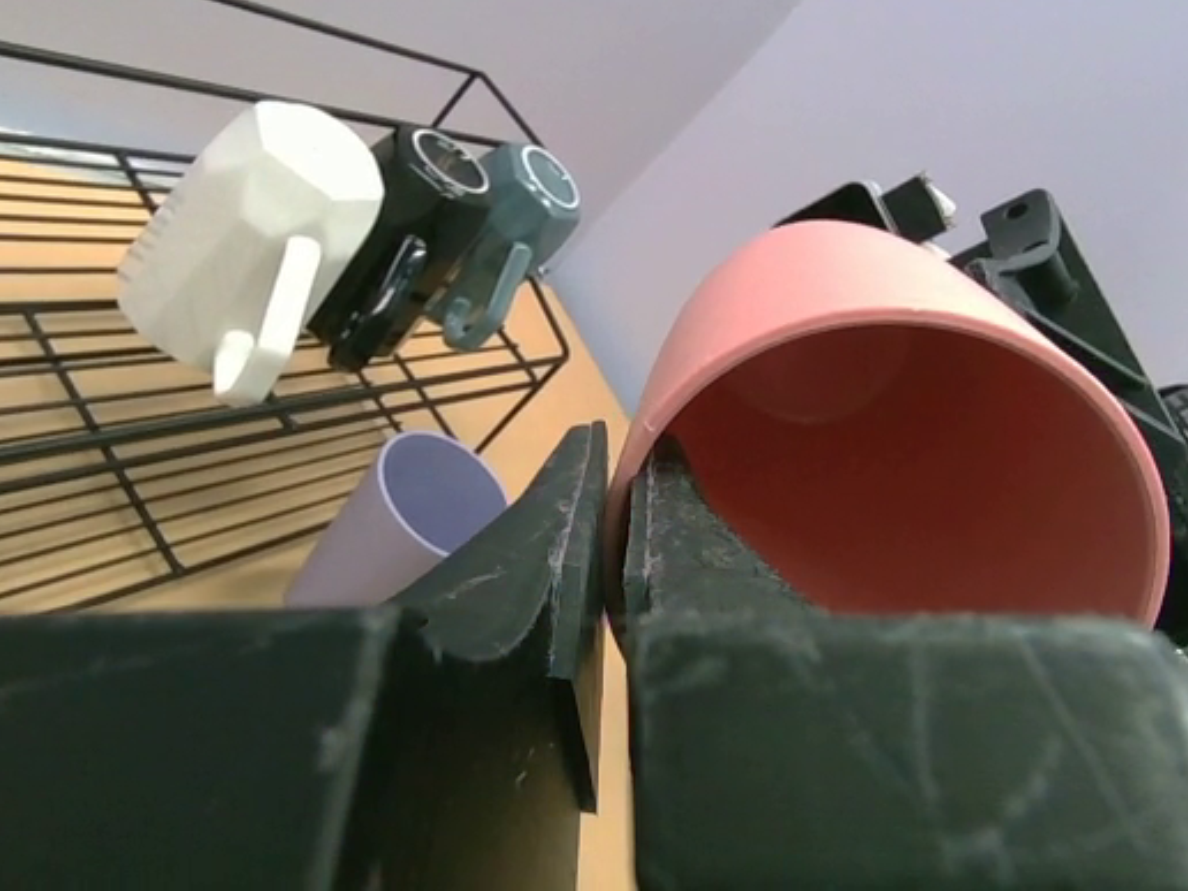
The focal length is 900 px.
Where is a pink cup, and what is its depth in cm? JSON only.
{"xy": [912, 454], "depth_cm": 18.6}
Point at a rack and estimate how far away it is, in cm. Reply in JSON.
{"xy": [88, 477], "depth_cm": 48.6}
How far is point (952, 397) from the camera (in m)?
0.177
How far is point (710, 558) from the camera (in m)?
0.091
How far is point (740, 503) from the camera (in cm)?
18.8
